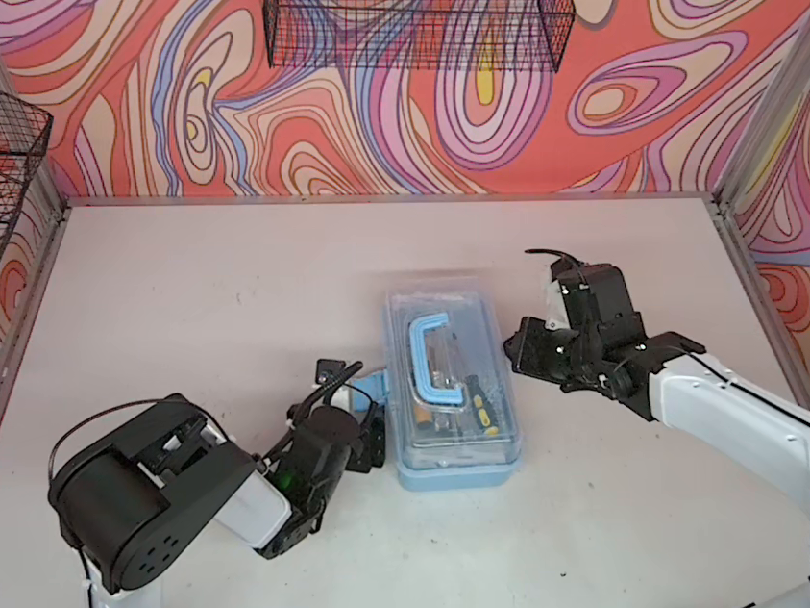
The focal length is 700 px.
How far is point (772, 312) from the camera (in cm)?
114.5
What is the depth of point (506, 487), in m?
0.908
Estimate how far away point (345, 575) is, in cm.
84.3
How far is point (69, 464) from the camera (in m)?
0.512
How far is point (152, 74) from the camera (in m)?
1.089
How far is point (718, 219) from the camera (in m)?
1.246
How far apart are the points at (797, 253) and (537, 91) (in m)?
0.473
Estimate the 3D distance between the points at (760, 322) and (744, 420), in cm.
62.6
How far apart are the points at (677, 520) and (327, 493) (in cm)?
45.0
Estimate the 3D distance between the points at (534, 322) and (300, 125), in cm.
55.3
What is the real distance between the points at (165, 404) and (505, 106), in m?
0.796
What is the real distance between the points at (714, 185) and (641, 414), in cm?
78.2
